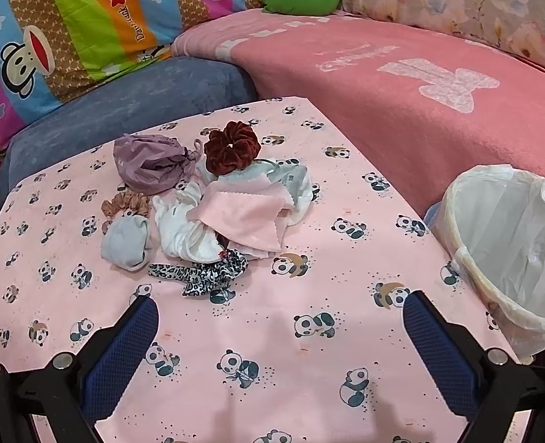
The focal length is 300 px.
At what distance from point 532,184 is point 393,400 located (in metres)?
0.354

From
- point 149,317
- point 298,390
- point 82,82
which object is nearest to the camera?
point 149,317

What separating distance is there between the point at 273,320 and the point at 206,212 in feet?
0.373

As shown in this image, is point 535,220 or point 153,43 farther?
point 153,43

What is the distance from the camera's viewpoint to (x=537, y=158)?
30.3cm

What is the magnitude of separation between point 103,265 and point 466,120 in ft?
1.776

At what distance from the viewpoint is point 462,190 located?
0.326 metres

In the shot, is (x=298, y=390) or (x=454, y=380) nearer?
(x=454, y=380)

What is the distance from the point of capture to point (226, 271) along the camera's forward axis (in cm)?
25.8

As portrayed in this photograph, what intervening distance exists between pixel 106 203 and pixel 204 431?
11.82 inches

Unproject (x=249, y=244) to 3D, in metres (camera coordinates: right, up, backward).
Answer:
(-0.021, -0.021, -0.273)

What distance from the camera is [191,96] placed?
0.705 m

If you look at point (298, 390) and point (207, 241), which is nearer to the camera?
point (298, 390)

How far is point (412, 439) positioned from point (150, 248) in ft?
1.031

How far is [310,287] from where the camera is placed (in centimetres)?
26.8

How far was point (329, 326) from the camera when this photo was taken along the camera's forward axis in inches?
9.48

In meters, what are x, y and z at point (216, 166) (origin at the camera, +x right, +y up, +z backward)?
(-0.062, 0.059, -0.321)

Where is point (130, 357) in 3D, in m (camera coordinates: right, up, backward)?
(-0.047, -0.046, -0.085)

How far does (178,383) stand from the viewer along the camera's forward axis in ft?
0.703

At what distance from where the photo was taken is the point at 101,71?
797 millimetres

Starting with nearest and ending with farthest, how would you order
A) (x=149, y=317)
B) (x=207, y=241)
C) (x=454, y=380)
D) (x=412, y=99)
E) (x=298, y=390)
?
1. (x=454, y=380)
2. (x=149, y=317)
3. (x=298, y=390)
4. (x=207, y=241)
5. (x=412, y=99)

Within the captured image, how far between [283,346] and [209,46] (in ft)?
2.955

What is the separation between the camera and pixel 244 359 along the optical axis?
228 millimetres
